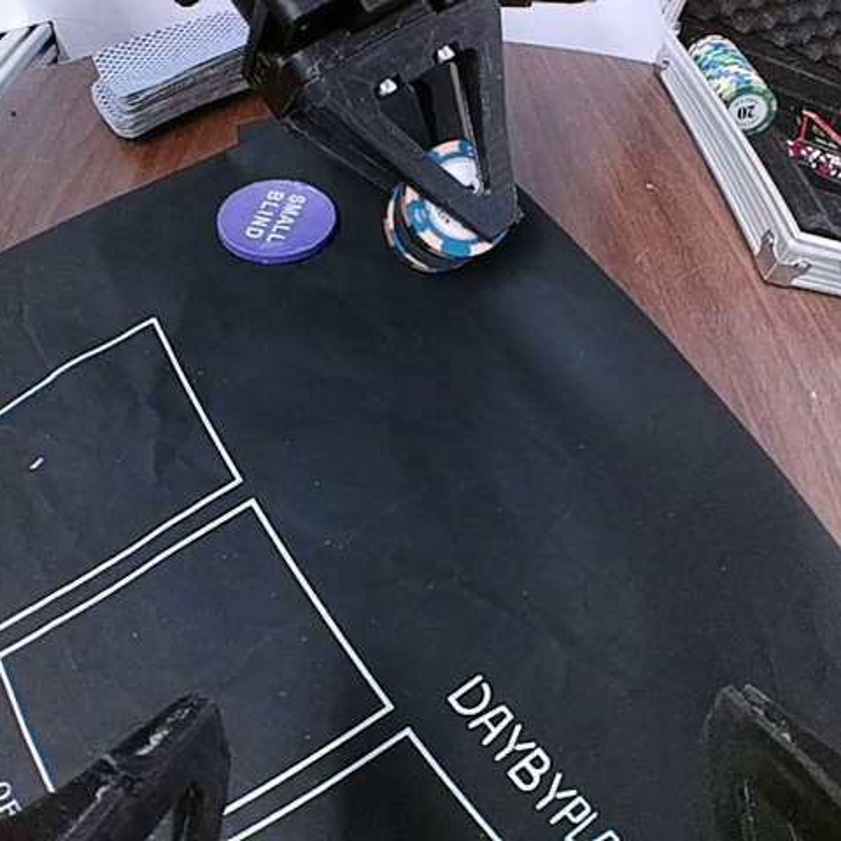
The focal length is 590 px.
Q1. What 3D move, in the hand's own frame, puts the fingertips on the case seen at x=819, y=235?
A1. The fingertips will meet the case seen at x=819, y=235 after a gripper-frame move of 164 millimetres to the right, 72 millimetres up and 180 millimetres forward.

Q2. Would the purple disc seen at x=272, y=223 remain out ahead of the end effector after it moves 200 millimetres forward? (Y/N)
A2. N

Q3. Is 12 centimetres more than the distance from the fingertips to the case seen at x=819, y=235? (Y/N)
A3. N

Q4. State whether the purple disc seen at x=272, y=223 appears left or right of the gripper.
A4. Going by the photo, left.

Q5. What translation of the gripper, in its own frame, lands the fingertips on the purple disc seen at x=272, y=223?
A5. It's 72 millimetres to the left, 71 millimetres up and 159 millimetres forward in the gripper's frame.

